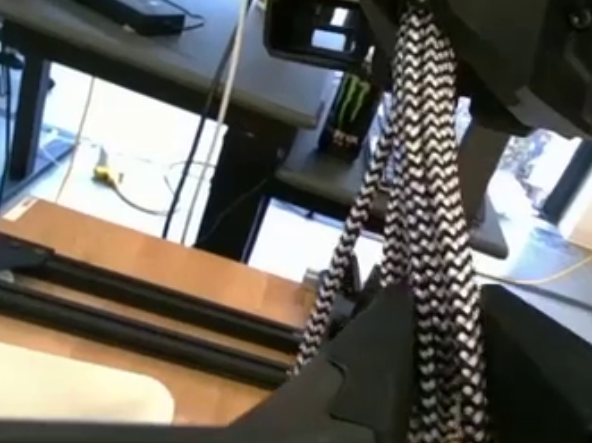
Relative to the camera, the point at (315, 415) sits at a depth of 0.06 m.
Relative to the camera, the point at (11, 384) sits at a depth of 0.41 m.
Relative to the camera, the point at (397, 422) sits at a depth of 0.07 m.
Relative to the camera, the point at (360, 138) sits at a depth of 0.84 m.
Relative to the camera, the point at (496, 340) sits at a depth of 0.08 m.
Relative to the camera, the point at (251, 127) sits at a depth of 0.77 m.
